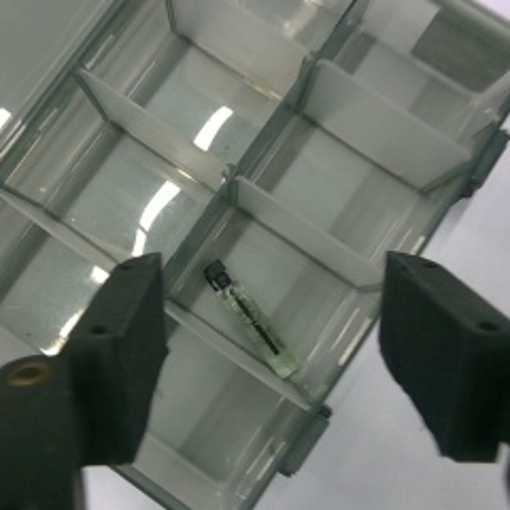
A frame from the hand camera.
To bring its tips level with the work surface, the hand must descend 7.3 centimeters.
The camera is 18.7 centimeters above the work surface.
